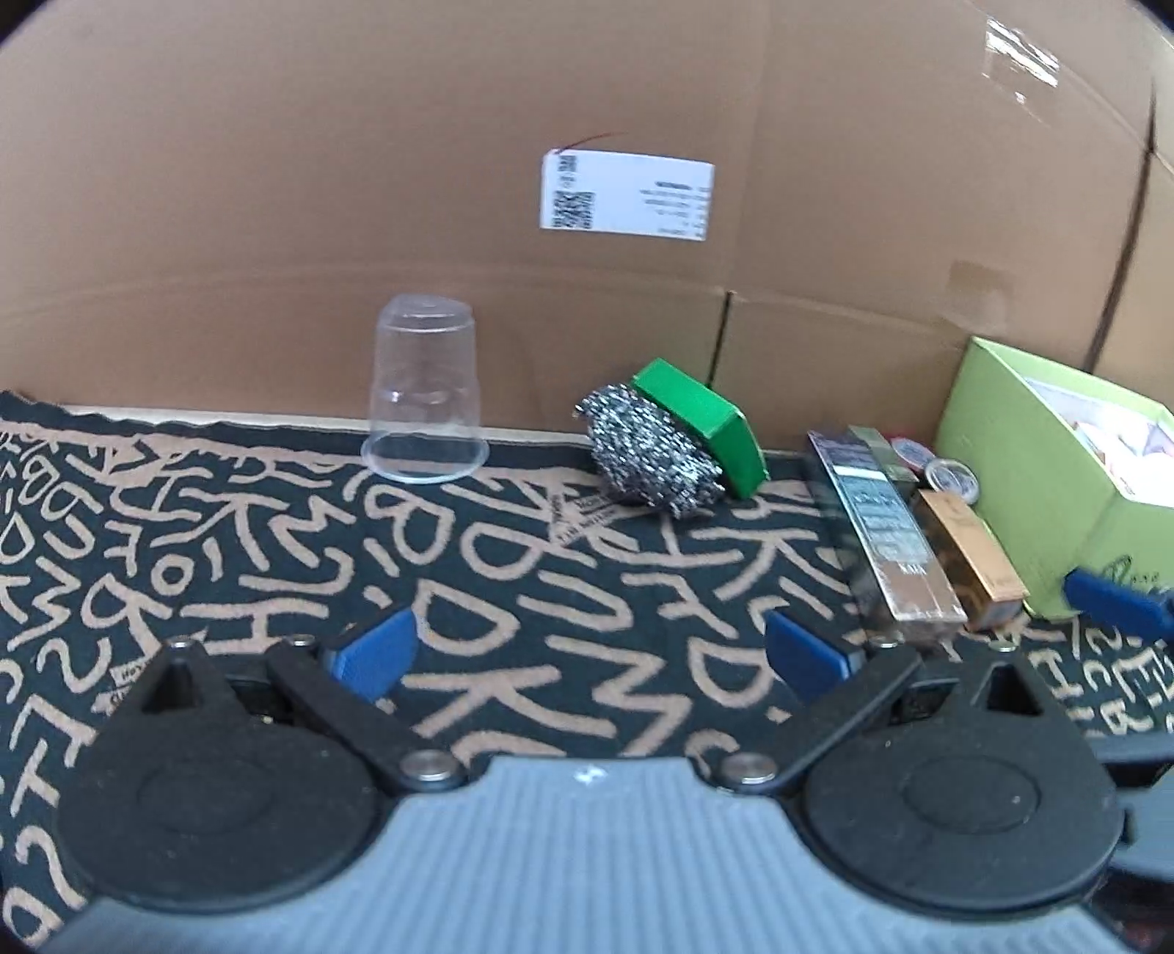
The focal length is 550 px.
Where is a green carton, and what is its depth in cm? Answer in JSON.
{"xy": [705, 426], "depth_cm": 23.1}
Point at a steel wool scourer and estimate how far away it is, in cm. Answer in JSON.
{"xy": [650, 456], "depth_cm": 23.5}
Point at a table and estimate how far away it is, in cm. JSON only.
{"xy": [221, 558], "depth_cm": 18.8}
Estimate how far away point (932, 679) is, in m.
0.076
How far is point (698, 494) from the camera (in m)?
0.234
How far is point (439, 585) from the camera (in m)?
0.197
